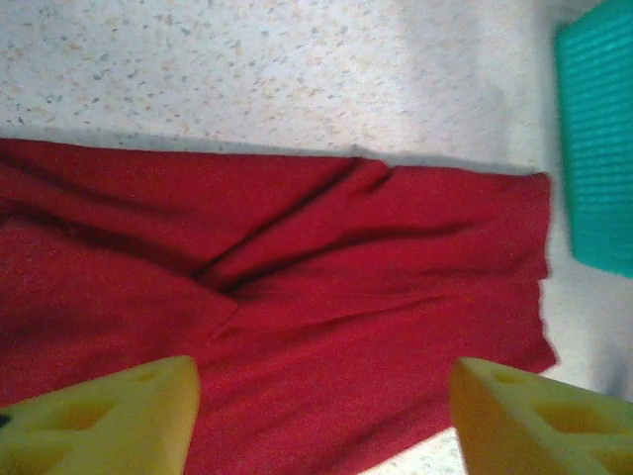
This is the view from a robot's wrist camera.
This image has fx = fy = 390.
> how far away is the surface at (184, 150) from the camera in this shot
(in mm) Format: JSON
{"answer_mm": 215}
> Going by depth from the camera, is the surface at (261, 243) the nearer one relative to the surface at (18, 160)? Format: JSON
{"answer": false}
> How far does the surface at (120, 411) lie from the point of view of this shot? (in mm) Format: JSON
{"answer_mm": 66}
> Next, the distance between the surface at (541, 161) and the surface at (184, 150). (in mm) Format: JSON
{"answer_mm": 402}
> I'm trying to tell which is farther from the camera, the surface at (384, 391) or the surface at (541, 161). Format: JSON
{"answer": "surface at (541, 161)"}
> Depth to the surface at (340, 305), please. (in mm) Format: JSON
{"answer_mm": 263}
